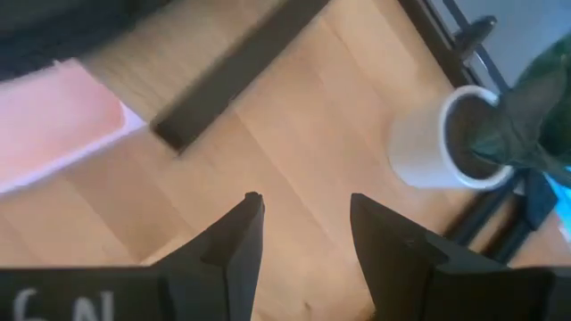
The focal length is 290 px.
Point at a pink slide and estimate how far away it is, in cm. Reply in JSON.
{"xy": [64, 117], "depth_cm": 21.8}
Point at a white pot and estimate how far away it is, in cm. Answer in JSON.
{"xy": [425, 168], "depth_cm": 29.0}
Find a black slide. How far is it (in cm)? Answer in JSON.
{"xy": [76, 21], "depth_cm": 21.9}
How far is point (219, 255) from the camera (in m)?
0.061
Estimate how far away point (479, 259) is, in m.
0.061
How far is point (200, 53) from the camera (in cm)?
26.9
